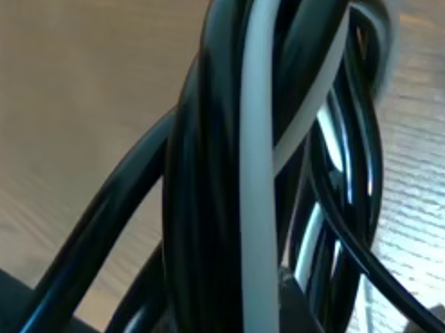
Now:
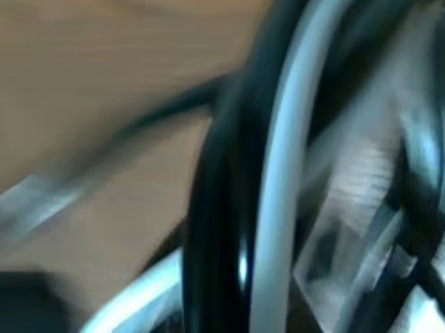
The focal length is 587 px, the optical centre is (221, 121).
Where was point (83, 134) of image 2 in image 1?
[168, 109]
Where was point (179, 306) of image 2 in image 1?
on the gripper
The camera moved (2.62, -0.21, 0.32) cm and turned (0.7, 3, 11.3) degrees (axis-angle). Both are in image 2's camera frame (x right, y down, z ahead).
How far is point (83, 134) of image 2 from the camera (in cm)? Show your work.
In image 1: (168, 109)
Lens distortion: small
Without the rotation = (168, 109) rotated by (-0.7, -3, -11.3) degrees = (136, 130)
Shift in x = 136 - 83 = 53 px
Pixels from centre = 136 - 221 = -85 px
Depth = (focal length · move right - pixels from centre · move ahead) / shift = (587 · 2.62 - (-85) · 0.32) / 53 = (1537.94 - (-27.2)) / 53 = 1565.14 / 53 = 29.5 cm
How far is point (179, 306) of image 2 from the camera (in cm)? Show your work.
In image 1: it moves with the camera, so can't triangulate
Depth ≈ 7.7 cm
